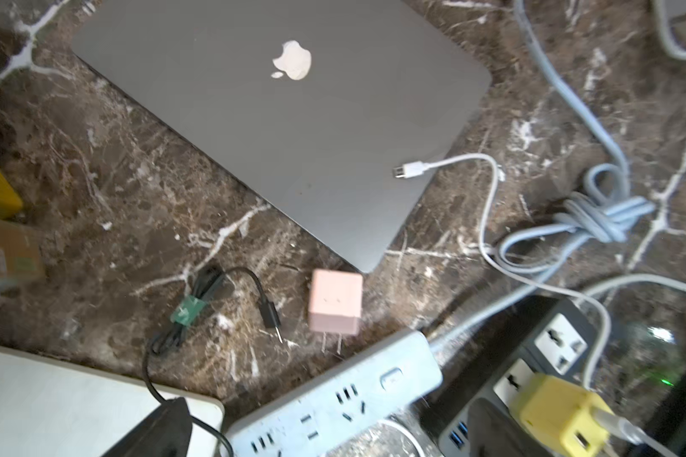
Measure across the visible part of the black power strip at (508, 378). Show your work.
Real span ~ 15.7 cm
Opposite edges: (441, 451), (575, 306)
Apparent span = sqrt((575 - 441)**2 + (451 - 306)**2) = 197 px
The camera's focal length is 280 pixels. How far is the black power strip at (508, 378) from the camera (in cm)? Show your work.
Depth = focal length * real span / apparent span = 280 * 15.7 / 197 = 22.3 cm
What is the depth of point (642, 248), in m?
0.279
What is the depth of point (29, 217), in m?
0.230
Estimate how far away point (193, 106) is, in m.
0.234
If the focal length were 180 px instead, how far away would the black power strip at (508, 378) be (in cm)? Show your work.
Depth = focal length * real span / apparent span = 180 * 15.7 / 197 = 14.3 cm
